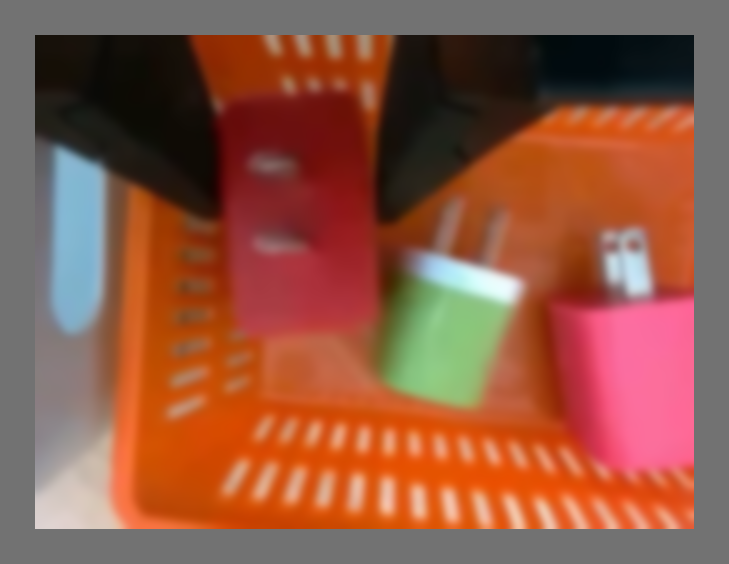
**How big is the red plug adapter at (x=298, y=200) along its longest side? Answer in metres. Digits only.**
0.044

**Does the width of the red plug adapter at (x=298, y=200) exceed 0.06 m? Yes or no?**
No

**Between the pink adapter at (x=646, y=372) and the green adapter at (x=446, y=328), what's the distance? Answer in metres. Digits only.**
0.044

